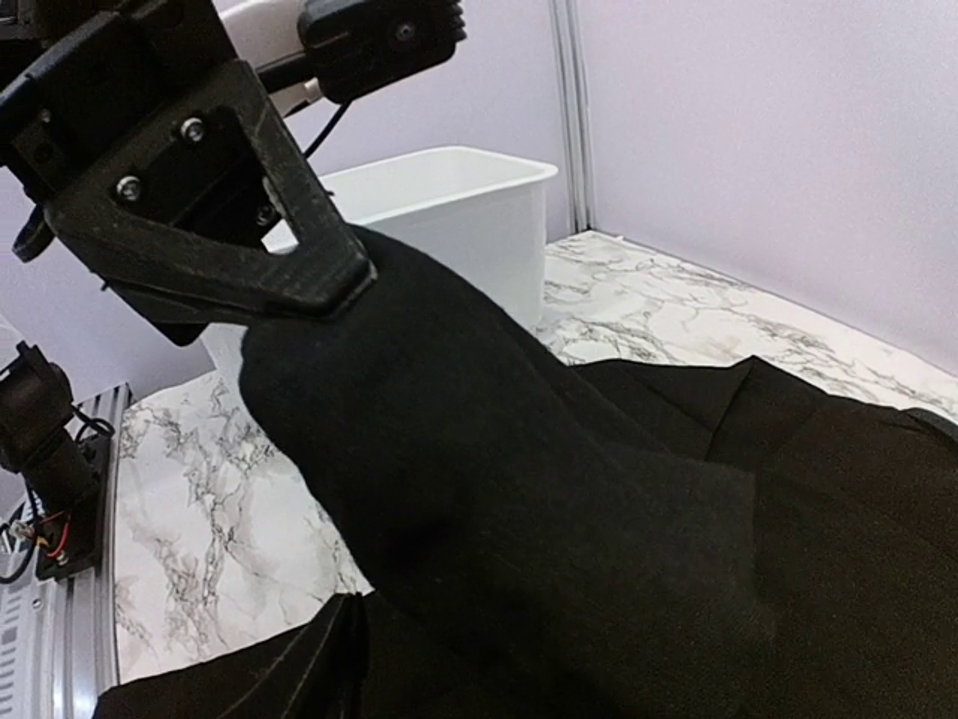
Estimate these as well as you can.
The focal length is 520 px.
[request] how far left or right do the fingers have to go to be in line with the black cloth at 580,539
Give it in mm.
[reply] Right by 15 mm.
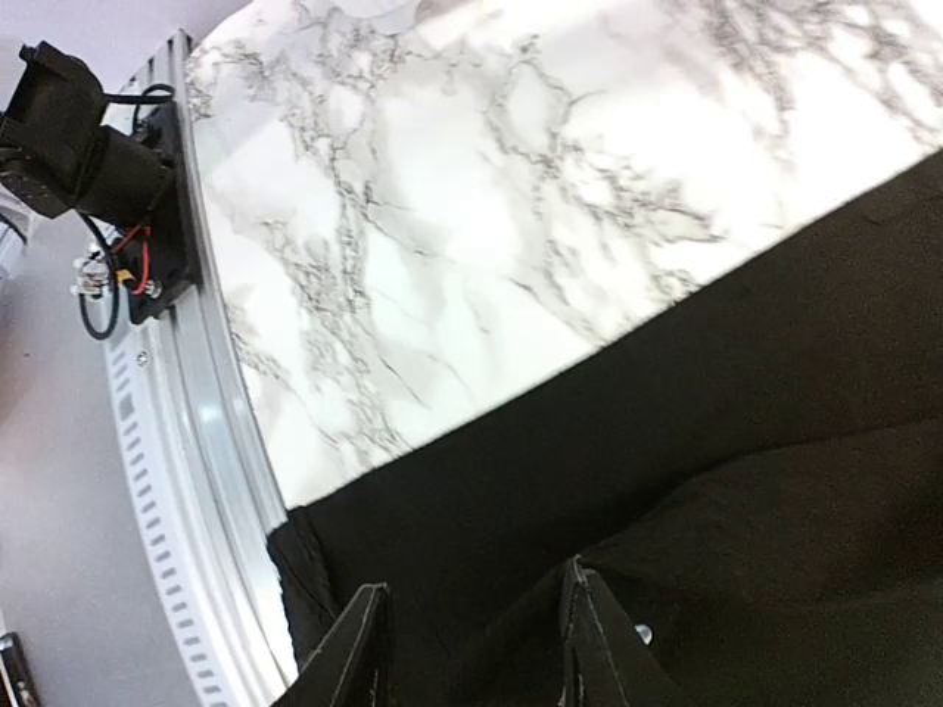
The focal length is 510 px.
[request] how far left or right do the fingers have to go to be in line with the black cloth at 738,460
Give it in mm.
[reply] Right by 98 mm.
